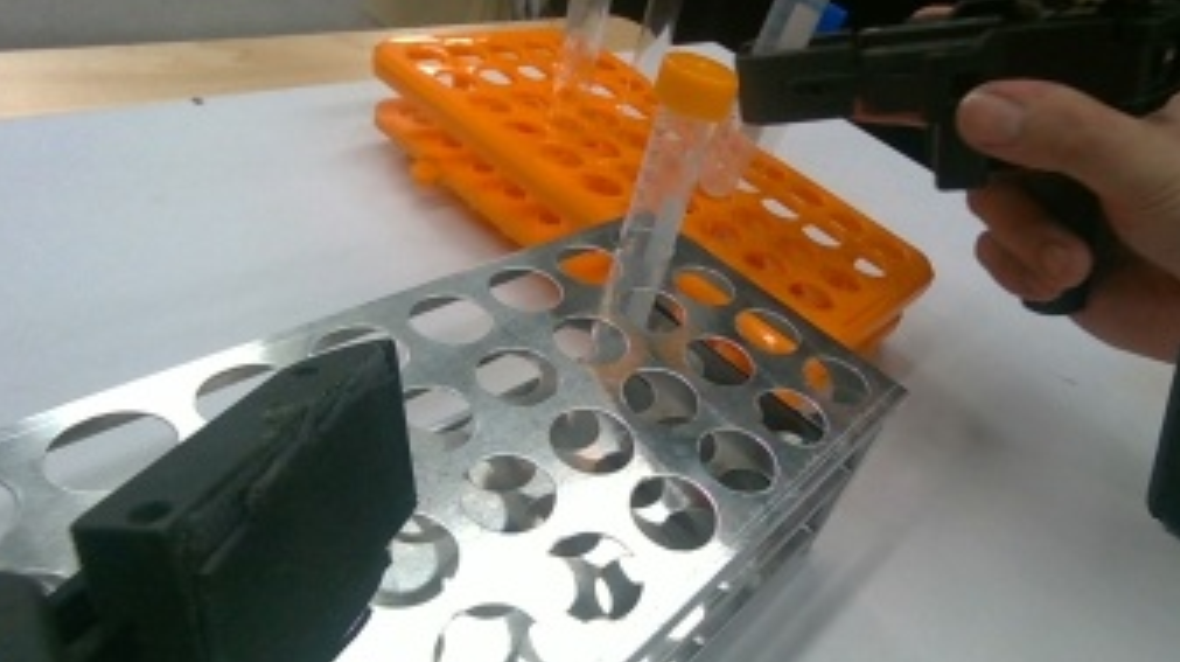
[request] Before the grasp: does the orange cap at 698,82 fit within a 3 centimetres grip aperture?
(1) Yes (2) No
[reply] (1) Yes
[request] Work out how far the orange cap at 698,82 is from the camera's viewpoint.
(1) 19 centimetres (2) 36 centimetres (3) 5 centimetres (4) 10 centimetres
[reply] (1) 19 centimetres
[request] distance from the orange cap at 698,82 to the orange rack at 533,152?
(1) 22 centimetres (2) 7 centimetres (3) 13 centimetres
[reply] (3) 13 centimetres
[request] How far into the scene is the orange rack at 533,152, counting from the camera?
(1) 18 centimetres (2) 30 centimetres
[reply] (2) 30 centimetres
